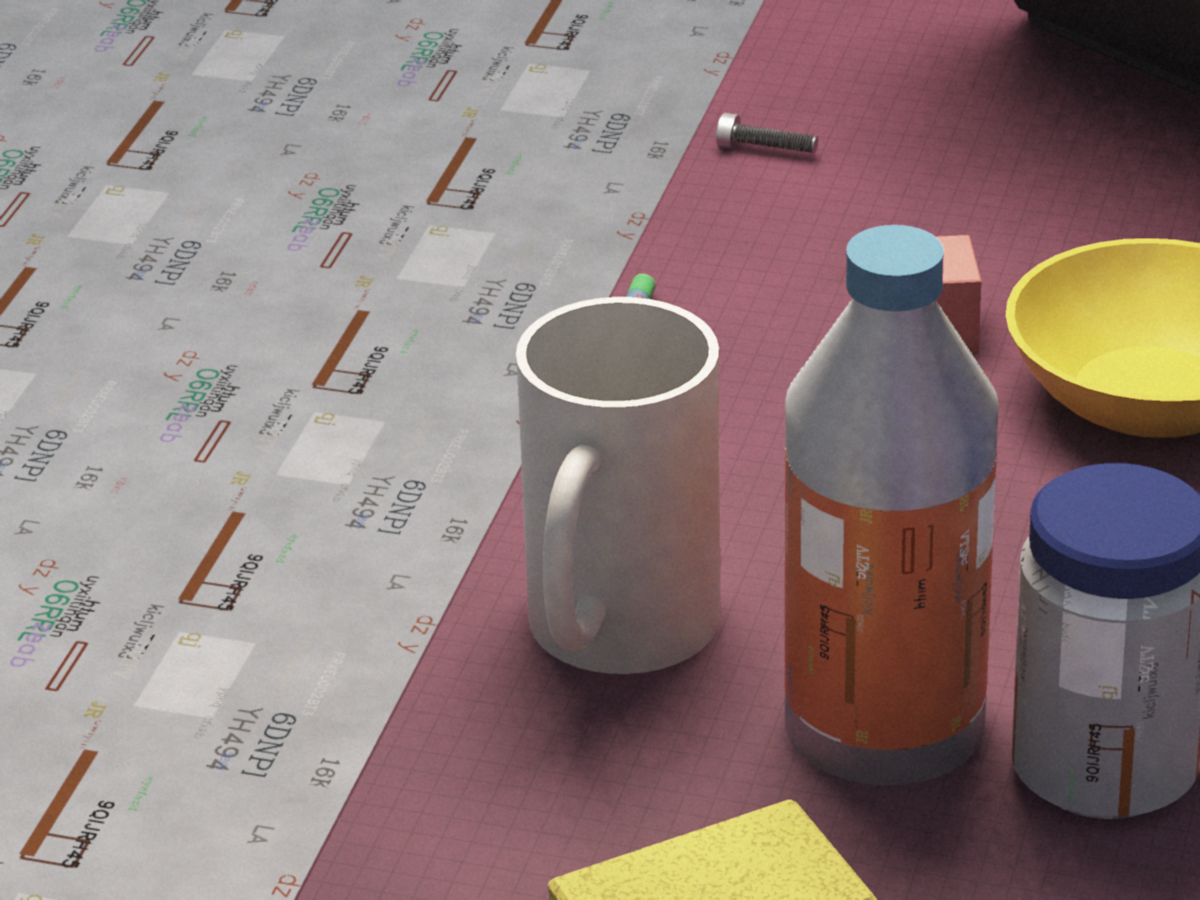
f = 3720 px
The mug @ (x=621, y=483) and the jar @ (x=1109, y=642) sit about 0.18 m from each other.
The distance from the camera to the bolt @ (x=760, y=136) is 1.57 m.
The depth gap between the mug @ (x=621, y=483) and the farther surface at (x=215, y=91) is 1.81 m.
From where the picture was taken, the bottle @ (x=889, y=527) is about 1.17 m away.
The depth of the surface at (x=829, y=249) minus the depth of the surface at (x=944, y=766) comes out to 0.28 m.
For the jar @ (x=1109, y=642) versus the surface at (x=84, y=346), the deeper object is the surface at (x=84, y=346).
Relative to the camera, the surface at (x=644, y=706) sits at a depth of 1.26 m.
